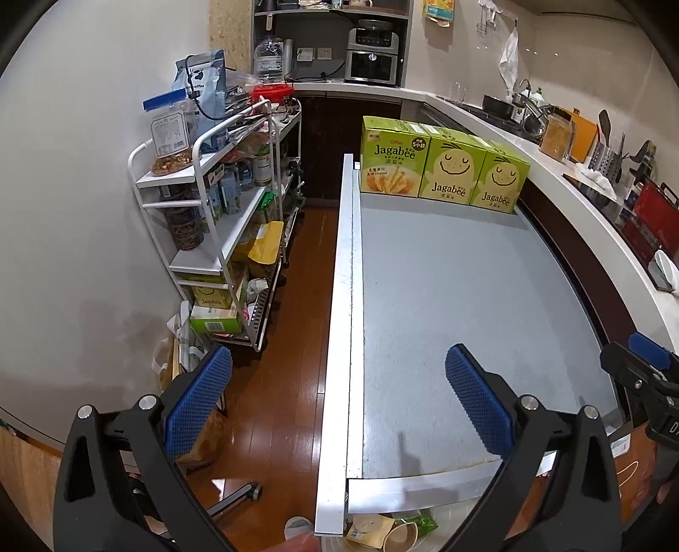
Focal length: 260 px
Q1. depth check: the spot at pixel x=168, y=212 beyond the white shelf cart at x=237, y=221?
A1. no

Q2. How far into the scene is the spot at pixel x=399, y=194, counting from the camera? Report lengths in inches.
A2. It's about 16.8 in away.

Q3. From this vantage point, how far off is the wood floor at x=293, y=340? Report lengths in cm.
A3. Roughly 102.9 cm from the viewpoint.

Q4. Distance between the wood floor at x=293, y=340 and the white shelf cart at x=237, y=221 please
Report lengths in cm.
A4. About 53.1 cm, straight-line.

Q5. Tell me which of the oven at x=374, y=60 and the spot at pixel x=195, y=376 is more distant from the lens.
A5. The oven at x=374, y=60, I'd say.

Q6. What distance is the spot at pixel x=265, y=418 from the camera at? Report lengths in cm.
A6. About 79.9 cm from the camera.

